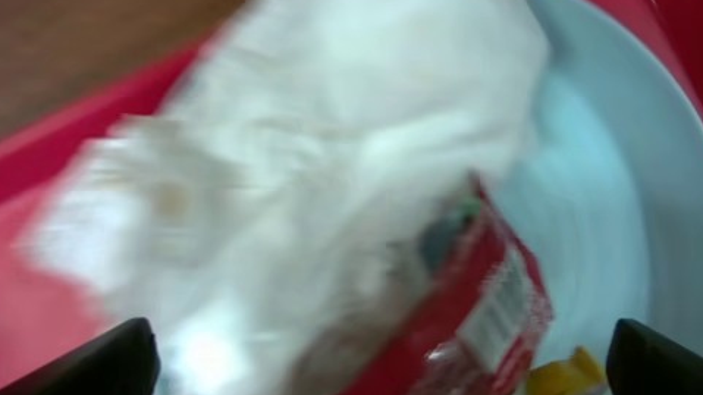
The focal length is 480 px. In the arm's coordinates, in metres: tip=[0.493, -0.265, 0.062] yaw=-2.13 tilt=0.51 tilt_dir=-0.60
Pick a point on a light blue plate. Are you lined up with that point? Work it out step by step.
Light blue plate: at (615, 204)
Spot straight below the gripper: (379, 288)
Error right in the picture ≈ 0.079 m
Error up in the picture ≈ 0.028 m
Picture right, in the arm's axes = (cos(yaw), sin(yaw)) = (cos(-2.13), sin(-2.13)) = (-0.531, -0.848)
Picture up, in the arm's axes = (-sin(yaw), cos(yaw)) = (0.848, -0.531)
Move = error right * picture right + error up * picture up = 0.079 * (-0.531, -0.848) + 0.028 * (0.848, -0.531) = (-0.018, -0.082) m
Goal = tip + move = (0.493, -0.265) + (-0.018, -0.082) = (0.475, -0.347) m
Distance to move = sqrt((-0.018)^2 + (-0.082)^2) = 0.084 m
Lined up (within 0.02 m)? 0.084 >= 0.02, so no
